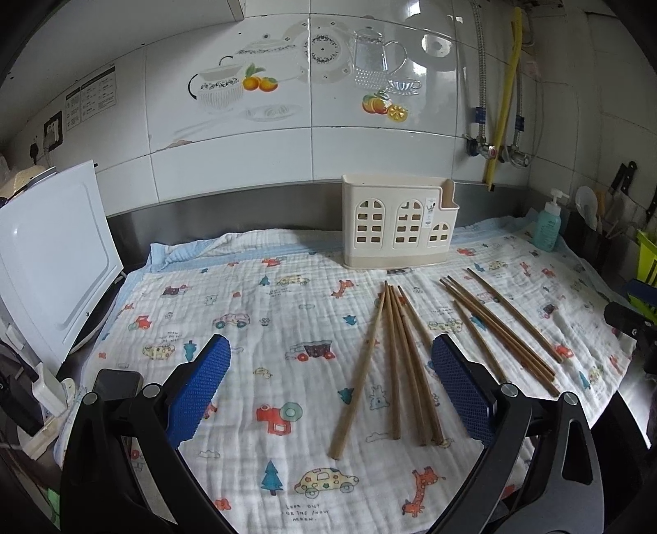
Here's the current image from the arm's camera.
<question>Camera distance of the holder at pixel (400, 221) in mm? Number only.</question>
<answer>372</answer>
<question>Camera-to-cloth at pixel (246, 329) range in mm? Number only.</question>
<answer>300</answer>
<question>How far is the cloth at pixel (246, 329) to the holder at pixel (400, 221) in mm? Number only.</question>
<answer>268</answer>
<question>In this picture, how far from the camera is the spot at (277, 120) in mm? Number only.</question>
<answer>407</answer>
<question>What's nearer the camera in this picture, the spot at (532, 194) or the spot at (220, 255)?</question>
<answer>spot at (220, 255)</answer>
